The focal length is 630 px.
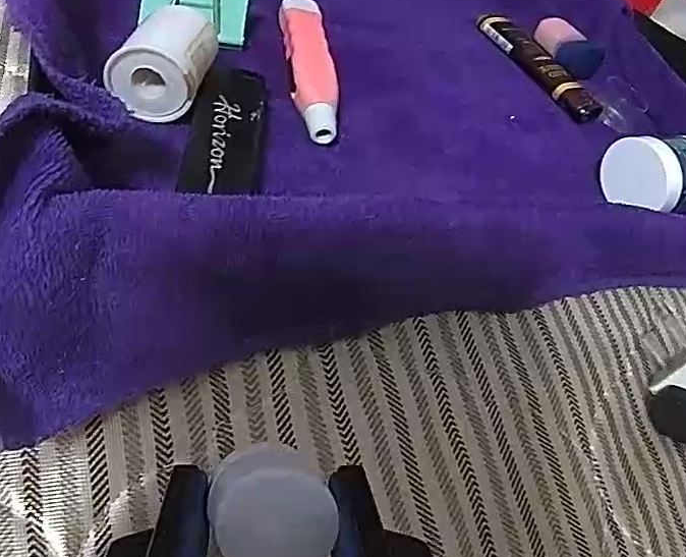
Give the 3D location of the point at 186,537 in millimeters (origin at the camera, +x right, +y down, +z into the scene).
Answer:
(-25, 42, 92)

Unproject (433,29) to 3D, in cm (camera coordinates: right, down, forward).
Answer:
(4.8, -12.5, 29.6)

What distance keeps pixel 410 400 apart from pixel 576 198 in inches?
5.22

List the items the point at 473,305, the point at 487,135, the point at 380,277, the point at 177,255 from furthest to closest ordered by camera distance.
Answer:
the point at 487,135 → the point at 473,305 → the point at 380,277 → the point at 177,255

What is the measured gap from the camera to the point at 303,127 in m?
0.21

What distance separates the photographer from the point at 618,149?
248 mm

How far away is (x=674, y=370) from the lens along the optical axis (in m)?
0.20

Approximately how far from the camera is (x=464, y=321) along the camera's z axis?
0.632 ft

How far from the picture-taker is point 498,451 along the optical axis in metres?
0.17

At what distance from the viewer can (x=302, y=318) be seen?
0.537 ft

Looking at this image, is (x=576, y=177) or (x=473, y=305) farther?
(x=576, y=177)

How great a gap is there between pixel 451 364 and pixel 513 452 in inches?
1.26

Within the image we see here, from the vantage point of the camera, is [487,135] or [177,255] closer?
[177,255]

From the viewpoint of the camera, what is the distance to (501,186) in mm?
233

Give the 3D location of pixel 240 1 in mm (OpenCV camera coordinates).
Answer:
(-37, -109, 225)

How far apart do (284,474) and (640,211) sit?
0.16 meters

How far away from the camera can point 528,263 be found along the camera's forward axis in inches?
7.20

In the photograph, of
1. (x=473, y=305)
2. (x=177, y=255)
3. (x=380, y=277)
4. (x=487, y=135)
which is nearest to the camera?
(x=177, y=255)

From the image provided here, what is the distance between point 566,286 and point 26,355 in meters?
0.17

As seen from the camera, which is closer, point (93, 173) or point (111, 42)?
point (93, 173)

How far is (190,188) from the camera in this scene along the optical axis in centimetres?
16.4

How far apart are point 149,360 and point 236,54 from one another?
0.450ft
